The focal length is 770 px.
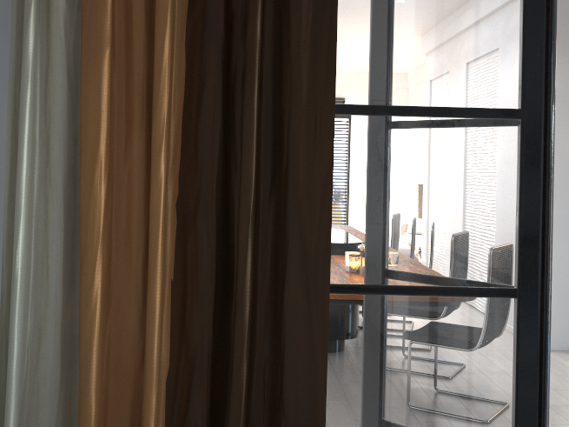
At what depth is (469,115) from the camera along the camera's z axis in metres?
2.22

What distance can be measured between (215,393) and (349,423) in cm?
52

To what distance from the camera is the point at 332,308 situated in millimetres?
2236

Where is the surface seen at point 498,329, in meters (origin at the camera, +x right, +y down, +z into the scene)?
(0.61, 0.33, 2.27)

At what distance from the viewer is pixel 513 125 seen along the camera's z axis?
2.23m

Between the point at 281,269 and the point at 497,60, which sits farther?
the point at 497,60

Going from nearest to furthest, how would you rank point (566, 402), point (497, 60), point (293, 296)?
point (293, 296), point (497, 60), point (566, 402)

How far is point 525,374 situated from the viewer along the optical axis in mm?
2265

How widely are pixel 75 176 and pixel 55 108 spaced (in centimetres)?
18

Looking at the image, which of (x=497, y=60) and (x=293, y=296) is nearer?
(x=293, y=296)

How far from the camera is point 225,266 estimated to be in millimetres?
1908

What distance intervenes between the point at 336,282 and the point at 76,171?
799 mm

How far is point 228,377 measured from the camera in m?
1.93

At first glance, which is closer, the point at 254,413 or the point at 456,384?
the point at 254,413

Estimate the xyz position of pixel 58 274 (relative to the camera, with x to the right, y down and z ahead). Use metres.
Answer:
(-0.56, 0.15, 1.89)

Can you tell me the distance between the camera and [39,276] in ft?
6.24

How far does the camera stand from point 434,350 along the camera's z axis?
7.41ft

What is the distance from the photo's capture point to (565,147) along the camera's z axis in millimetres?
6495

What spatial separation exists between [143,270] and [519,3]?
1306mm

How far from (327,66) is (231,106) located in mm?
265

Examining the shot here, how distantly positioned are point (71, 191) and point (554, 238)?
213 inches

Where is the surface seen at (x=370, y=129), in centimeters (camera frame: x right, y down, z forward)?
(25, -24, 221)

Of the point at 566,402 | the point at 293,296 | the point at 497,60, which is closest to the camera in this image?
the point at 293,296
